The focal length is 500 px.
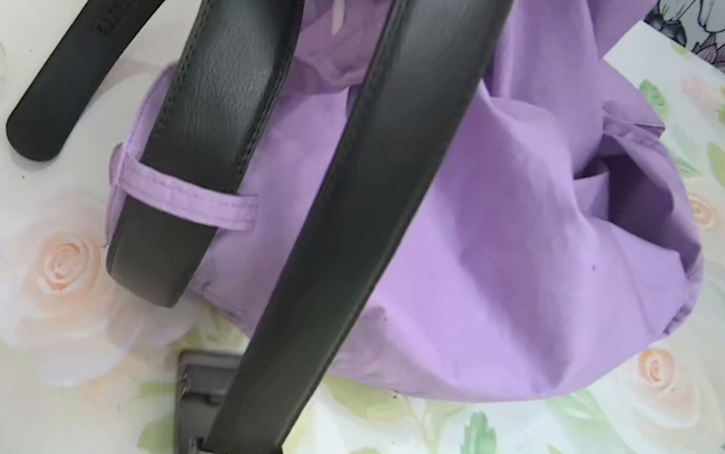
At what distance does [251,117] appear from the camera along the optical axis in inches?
6.01

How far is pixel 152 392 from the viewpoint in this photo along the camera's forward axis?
0.240 meters

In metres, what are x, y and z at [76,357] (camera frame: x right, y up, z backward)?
(-0.148, -0.064, -0.231)

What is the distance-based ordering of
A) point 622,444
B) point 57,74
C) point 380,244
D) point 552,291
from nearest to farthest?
point 380,244
point 552,291
point 57,74
point 622,444

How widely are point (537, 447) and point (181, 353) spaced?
207 millimetres

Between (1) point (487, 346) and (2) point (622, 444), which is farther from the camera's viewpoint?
(2) point (622, 444)

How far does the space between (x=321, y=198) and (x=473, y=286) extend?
11.6 cm

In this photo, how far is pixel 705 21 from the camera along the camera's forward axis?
0.649 m

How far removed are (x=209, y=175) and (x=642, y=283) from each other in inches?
7.59

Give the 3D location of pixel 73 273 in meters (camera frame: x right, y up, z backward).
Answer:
(-0.161, -0.025, -0.248)

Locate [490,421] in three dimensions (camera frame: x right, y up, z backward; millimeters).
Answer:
(66, -103, -314)

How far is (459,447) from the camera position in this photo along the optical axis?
299mm

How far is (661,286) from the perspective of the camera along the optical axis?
0.260 metres

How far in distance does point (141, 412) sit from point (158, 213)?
0.433 feet

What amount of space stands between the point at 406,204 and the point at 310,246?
0.086 ft

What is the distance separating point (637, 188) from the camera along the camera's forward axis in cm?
28.6

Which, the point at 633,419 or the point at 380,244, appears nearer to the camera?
the point at 380,244

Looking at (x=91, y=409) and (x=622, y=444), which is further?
(x=622, y=444)

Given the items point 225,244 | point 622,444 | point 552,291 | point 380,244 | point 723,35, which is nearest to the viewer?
point 380,244

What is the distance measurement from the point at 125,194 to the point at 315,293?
0.235ft

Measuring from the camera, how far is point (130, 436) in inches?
8.95

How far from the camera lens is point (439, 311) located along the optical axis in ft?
0.707

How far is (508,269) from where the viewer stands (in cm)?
22.3
